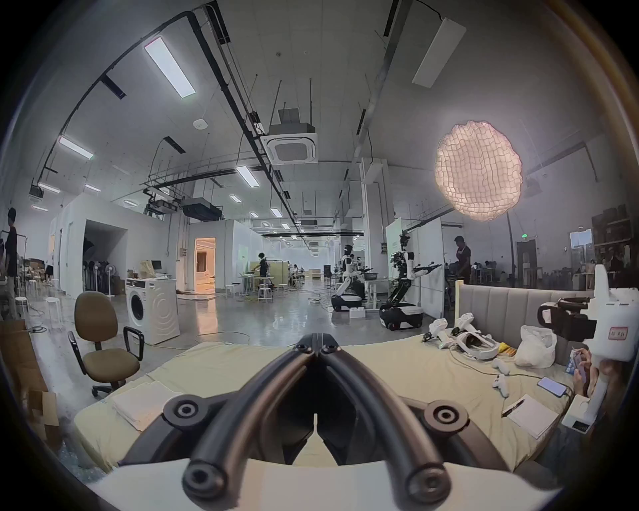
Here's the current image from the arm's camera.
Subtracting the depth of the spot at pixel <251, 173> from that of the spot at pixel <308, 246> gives 3.39 m.
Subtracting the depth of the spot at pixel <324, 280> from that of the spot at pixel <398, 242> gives -3.31 m.
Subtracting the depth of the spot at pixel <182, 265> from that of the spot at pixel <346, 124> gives -1.50 m.
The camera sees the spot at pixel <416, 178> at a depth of 6.87 m.
